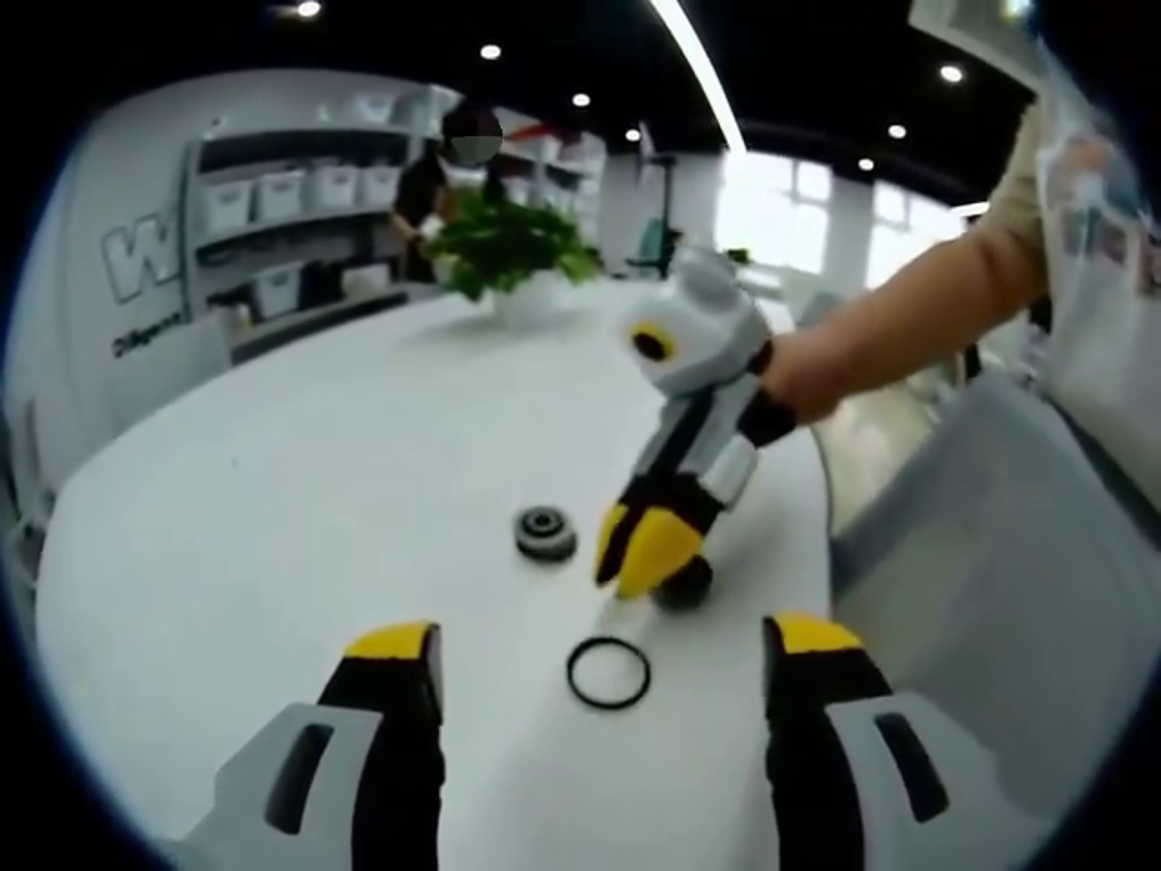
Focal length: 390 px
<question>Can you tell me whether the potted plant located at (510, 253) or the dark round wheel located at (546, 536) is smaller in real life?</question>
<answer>The dark round wheel.</answer>
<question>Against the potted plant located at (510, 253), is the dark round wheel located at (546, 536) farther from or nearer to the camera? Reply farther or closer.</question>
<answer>Closer.</answer>
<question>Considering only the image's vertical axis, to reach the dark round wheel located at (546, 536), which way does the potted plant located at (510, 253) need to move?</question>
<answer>Down.</answer>
